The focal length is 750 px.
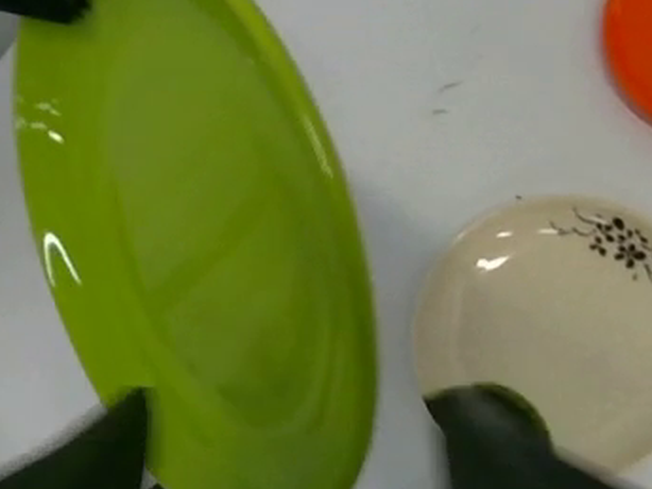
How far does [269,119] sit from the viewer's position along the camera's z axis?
15.4 centimetres

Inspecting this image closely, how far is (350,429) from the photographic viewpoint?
5.68 inches

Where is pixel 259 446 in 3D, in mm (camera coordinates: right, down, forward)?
(-16, 49, 177)

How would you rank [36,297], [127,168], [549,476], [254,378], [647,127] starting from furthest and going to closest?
[36,297], [647,127], [127,168], [254,378], [549,476]

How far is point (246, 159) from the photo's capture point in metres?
0.164

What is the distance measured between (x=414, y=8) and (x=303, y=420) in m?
0.384

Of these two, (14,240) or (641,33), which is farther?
(14,240)

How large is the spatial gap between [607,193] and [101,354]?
0.972 feet

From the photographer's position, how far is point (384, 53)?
49.0cm

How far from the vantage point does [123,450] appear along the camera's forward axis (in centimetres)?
11.3

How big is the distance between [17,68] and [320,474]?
13.5cm

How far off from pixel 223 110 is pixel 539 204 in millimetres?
287

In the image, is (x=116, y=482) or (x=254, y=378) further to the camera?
(x=254, y=378)

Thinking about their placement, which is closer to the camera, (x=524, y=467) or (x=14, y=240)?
(x=524, y=467)

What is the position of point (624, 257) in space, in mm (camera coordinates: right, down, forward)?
(156, 7, 390)

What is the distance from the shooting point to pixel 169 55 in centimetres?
17.3

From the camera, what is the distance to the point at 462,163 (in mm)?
447

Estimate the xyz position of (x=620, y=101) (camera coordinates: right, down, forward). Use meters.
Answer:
(0.164, -0.079, 0.421)

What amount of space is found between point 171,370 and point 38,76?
0.287 feet

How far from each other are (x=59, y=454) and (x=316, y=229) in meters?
0.063

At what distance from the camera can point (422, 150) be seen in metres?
0.459

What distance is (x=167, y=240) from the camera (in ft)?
0.653

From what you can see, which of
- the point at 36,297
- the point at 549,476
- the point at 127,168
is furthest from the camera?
the point at 36,297
